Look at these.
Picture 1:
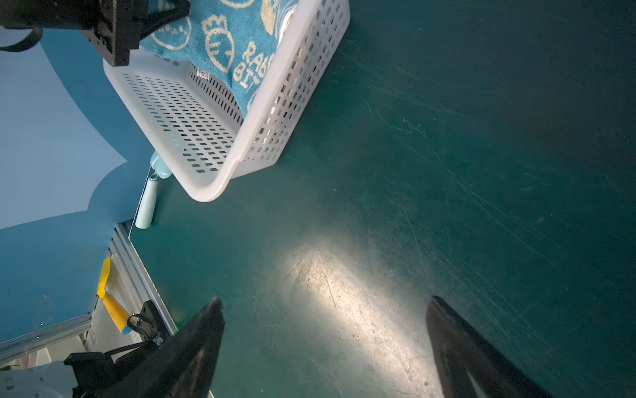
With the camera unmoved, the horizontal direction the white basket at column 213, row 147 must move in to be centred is right.
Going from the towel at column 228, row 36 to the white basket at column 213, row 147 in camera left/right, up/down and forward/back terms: 1 centimetre left, 14 centimetres down and 2 centimetres back.
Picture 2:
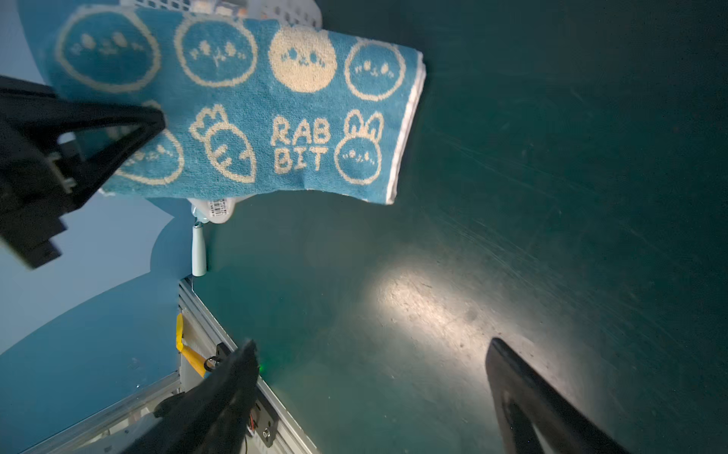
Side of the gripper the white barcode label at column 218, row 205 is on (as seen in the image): left
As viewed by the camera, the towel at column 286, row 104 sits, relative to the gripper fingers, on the left.
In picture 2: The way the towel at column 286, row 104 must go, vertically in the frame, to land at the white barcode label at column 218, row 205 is down.
